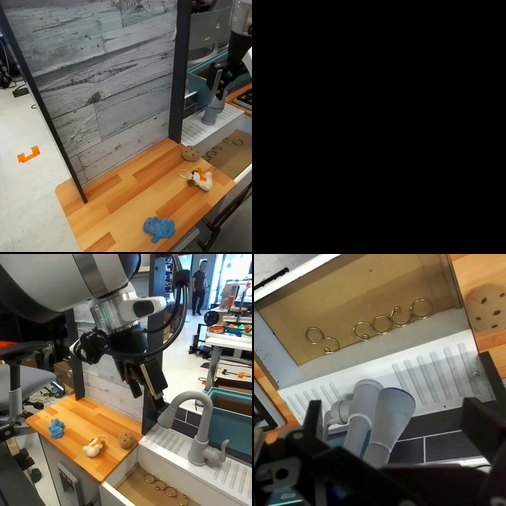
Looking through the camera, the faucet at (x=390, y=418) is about 255 millimeters away.
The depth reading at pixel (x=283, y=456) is 106 millimeters.
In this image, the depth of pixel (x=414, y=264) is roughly 413 millimeters.
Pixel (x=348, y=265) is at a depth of 413 millimeters.
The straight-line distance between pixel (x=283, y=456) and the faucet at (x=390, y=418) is 157 millimeters.
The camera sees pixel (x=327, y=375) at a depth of 428 millimeters.
